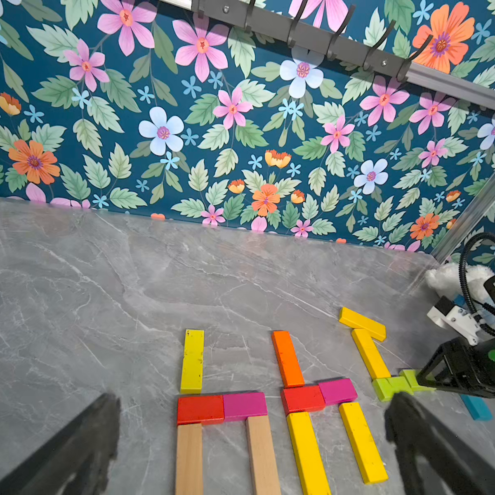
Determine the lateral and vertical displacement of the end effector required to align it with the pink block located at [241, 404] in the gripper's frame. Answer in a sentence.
To center the pink block located at [241, 404] on the tool axis, the gripper moves 2.5 cm left and 26.3 cm down.
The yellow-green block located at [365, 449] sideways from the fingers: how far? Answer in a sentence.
I'd say 14.5 cm right.
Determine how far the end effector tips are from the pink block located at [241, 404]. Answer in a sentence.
It's 32.4 cm.
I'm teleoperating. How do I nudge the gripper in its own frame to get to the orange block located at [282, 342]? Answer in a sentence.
Move the gripper 3.9 cm right, 25.8 cm down and 29.0 cm forward.
